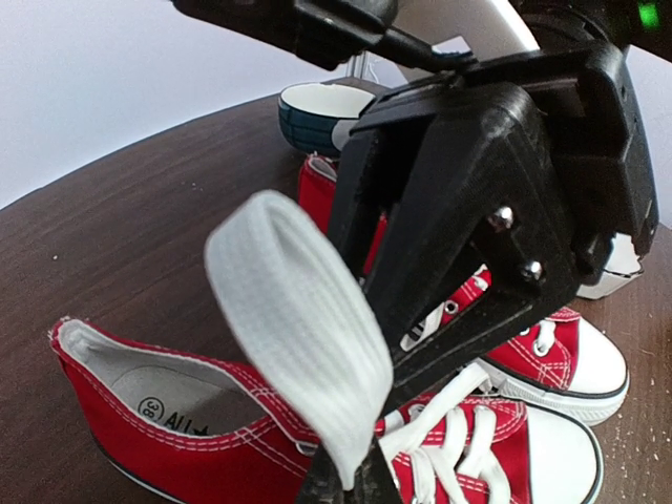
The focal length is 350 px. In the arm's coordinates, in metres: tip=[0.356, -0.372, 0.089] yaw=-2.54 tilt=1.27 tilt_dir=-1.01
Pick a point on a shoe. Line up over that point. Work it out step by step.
Shoe: at (561, 366)
Going straight down, the gripper lands at: (327, 494)
Offset right in the picture ≈ 0.119 m
Offset up in the picture ≈ 0.049 m
Picture right, in the arm's axes = (cos(yaw), sin(yaw)) = (cos(-2.54), sin(-2.54)) = (-0.824, -0.566)
Picture up, in the arm's axes = (-sin(yaw), cos(yaw)) = (0.566, -0.824)
Move = offset right × picture right + offset up × picture up = 0.119 × (-0.824, -0.566) + 0.049 × (0.566, -0.824) = (-0.070, -0.108) m
New position = tip + move = (0.356, -0.372) + (-0.070, -0.108) = (0.286, -0.480) m
Length of the move = √((-0.070)² + (-0.108)²) = 0.129 m
Lined up to begin with (within 0.02 m)? 0.129 ≥ 0.02, so no
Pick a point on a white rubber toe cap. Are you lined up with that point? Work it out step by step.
White rubber toe cap: at (565, 457)
Going straight down, the gripper lands at: (327, 494)
Offset right in the picture ≈ 0.103 m
Offset up in the picture ≈ 0.000 m
Picture right, in the arm's axes = (cos(yaw), sin(yaw)) = (cos(-2.54), sin(-2.54)) = (-0.824, -0.566)
Picture up, in the arm's axes = (-sin(yaw), cos(yaw)) = (0.566, -0.824)
Move = offset right × picture right + offset up × picture up = 0.103 × (-0.824, -0.566) + 0.000 × (0.566, -0.824) = (-0.085, -0.058) m
New position = tip + move = (0.356, -0.372) + (-0.085, -0.058) = (0.271, -0.430) m
Length of the move = √((-0.085)² + (-0.058)²) = 0.103 m
Lined up (within 0.02 m)? 0.103 ≥ 0.02, so no
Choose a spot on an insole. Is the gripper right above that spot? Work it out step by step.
Insole: at (173, 399)
Going straight down, the gripper lands at: (327, 494)
Offset right in the picture ≈ -0.076 m
Offset up in the picture ≈ 0.030 m
Picture right, in the arm's axes = (cos(yaw), sin(yaw)) = (cos(-2.54), sin(-2.54)) = (-0.824, -0.566)
Picture up, in the arm's axes = (-sin(yaw), cos(yaw)) = (0.566, -0.824)
Move = offset right × picture right + offset up × picture up = -0.076 × (-0.824, -0.566) + 0.030 × (0.566, -0.824) = (0.080, 0.018) m
New position = tip + move = (0.356, -0.372) + (0.080, 0.018) = (0.436, -0.354) m
Length of the move = √(0.080² + 0.018²) = 0.082 m
Lined up (within 0.02 m)? 0.082 ≥ 0.02, so no
